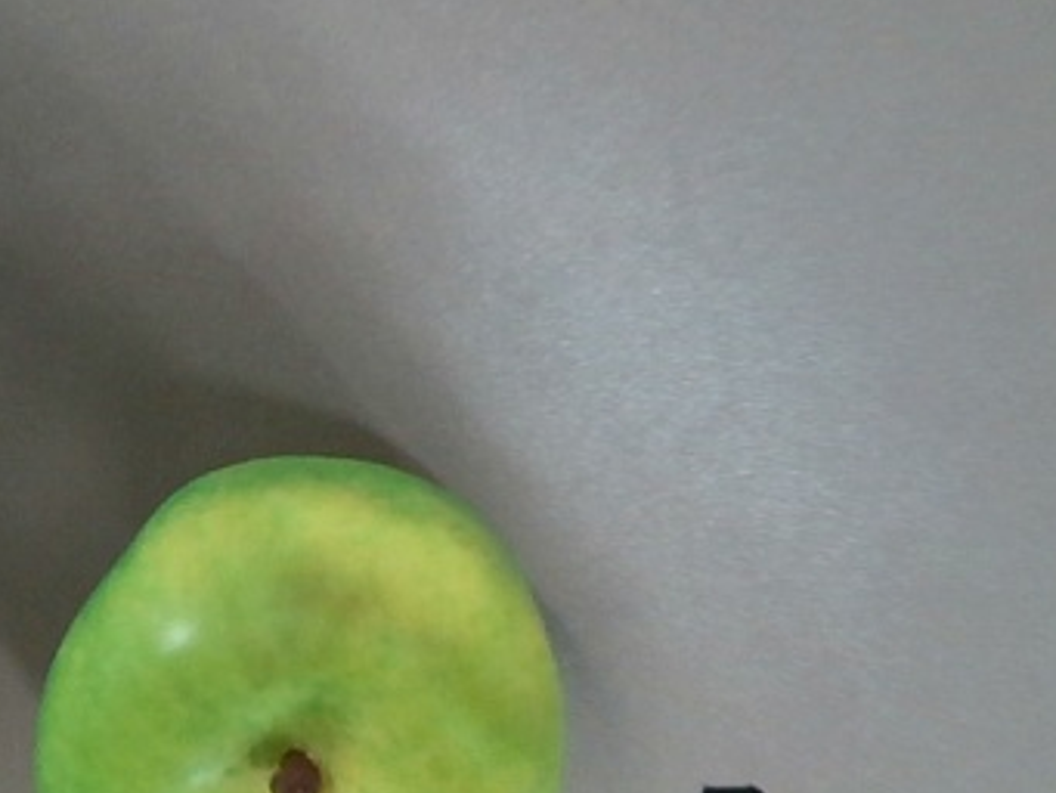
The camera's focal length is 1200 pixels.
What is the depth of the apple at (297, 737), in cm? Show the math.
Actual span ≈ 6.6 cm
Edge pixels: (38, 737), (562, 737)
Span in pixels = 562 − 38 = 524 px
Depth = focal length × actual span ÷ span in pixels = 1200 × 6.6 ÷ 524 = 15.1 cm
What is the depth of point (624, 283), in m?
0.210
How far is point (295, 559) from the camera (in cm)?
14.5
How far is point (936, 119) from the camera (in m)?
0.210
